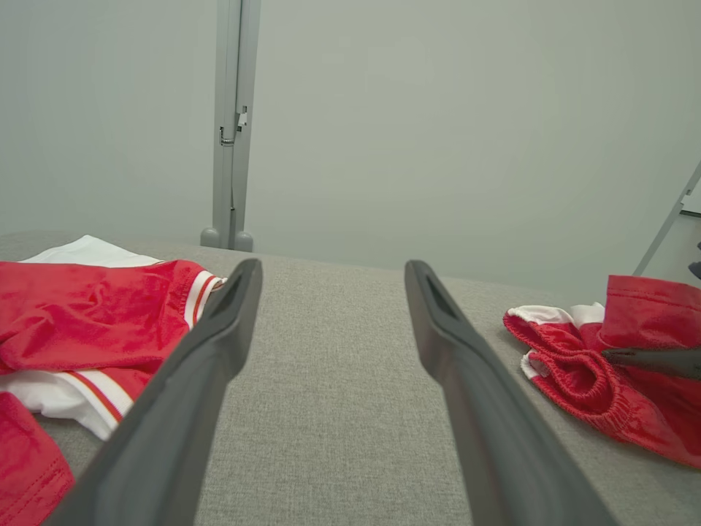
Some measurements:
[request] Which is at a greater distance from the camera, the upright grey post located at (234, 124) or the spot at pixel (269, 429)?
[reply] the upright grey post located at (234, 124)
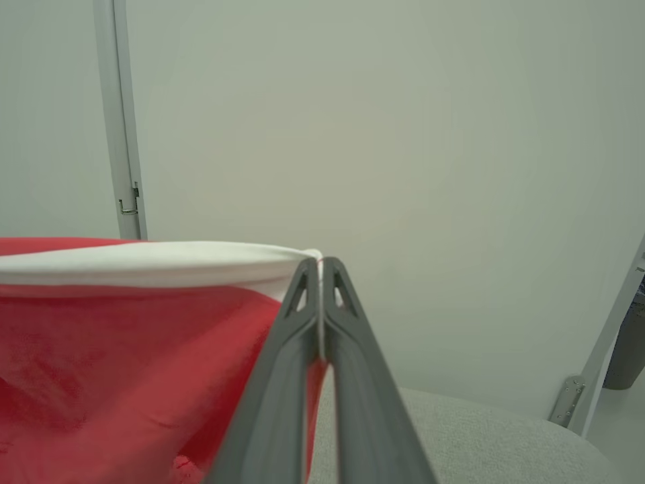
[request] Which is at a greater distance from the camera, the spot at pixel (156, 230) or the cushion located at (483, 437)?
[reply] the spot at pixel (156, 230)
